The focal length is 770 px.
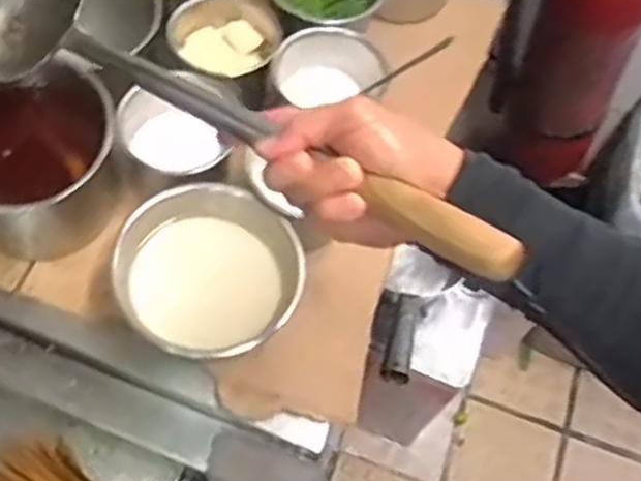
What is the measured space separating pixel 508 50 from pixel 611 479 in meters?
0.826

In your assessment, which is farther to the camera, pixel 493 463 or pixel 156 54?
pixel 493 463

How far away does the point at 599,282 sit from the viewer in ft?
1.581

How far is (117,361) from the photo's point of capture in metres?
0.731

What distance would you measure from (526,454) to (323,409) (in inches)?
36.94

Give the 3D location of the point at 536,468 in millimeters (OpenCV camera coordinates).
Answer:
(401, 432, 1527)

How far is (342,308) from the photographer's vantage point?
28.43 inches

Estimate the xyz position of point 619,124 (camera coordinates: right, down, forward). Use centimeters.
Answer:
(47.7, -18.6, 134.4)

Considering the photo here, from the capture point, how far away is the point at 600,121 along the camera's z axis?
133.1 cm

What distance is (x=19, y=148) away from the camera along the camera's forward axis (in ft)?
2.405

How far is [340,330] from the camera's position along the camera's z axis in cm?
72.3

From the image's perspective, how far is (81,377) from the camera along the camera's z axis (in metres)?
0.732

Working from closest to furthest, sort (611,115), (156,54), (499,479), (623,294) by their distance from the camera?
(623,294) → (156,54) → (611,115) → (499,479)

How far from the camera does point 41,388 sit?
724mm

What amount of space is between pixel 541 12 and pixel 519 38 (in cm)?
6.5

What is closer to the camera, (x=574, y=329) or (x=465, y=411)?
(x=574, y=329)

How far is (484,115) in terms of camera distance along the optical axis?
1.377m

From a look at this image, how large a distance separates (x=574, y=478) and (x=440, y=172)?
1207 mm

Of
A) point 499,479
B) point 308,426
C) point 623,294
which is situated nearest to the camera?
point 623,294

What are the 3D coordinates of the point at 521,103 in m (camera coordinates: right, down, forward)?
(0.322, -0.222, 1.333)

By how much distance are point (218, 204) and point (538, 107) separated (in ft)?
2.567

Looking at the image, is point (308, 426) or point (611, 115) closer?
point (308, 426)

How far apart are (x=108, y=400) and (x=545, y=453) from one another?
1049 millimetres
